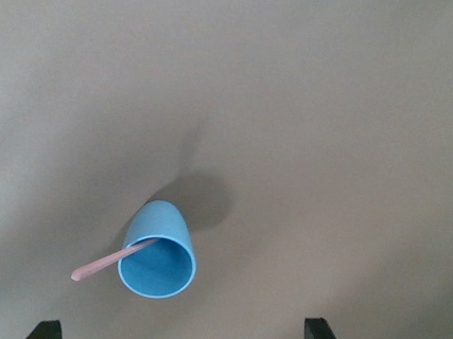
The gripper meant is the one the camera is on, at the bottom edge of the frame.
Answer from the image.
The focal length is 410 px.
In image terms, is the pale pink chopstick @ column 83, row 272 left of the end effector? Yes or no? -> Yes.
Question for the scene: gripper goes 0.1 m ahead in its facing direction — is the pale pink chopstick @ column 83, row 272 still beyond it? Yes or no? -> Yes.
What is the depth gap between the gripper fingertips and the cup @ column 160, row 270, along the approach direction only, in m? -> 0.294 m.
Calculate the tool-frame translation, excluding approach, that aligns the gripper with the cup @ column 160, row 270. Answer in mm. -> 44 mm to the left, 84 mm down.
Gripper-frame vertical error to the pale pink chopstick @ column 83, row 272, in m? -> 0.051 m down.
